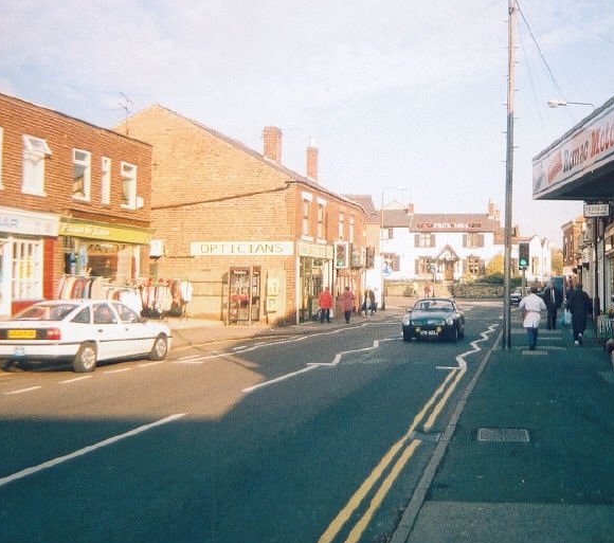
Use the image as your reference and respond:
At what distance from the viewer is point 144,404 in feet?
37.9

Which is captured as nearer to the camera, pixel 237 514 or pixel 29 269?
pixel 237 514

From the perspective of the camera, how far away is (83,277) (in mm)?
23166

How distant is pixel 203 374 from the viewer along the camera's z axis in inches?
619

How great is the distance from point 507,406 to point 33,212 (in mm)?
15514

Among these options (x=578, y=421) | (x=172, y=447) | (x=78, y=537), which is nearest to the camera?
(x=78, y=537)

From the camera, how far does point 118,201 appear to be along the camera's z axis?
26.4 meters

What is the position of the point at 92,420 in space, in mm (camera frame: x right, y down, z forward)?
(-2852, 1986, 10184)

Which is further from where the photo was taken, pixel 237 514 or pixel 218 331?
pixel 218 331

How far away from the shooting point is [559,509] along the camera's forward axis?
6.12 meters

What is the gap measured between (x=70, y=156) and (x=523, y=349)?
14.9 metres

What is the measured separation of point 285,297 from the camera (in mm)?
34220

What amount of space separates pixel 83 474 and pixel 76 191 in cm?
1855

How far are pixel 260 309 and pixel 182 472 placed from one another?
88.2 feet

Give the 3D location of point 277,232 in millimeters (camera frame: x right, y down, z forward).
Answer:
(-1318, -1772, 34627)

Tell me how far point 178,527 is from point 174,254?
3078 centimetres

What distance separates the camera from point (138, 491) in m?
6.67

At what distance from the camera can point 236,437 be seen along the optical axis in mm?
9126

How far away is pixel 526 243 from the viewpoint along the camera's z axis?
24.0 metres

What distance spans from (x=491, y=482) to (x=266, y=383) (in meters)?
7.51

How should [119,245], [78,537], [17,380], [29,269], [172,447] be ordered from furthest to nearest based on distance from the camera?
[119,245] → [29,269] → [17,380] → [172,447] → [78,537]

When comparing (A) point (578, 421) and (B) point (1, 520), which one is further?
(A) point (578, 421)

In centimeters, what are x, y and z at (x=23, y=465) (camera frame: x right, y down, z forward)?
(-282, 193, 762)
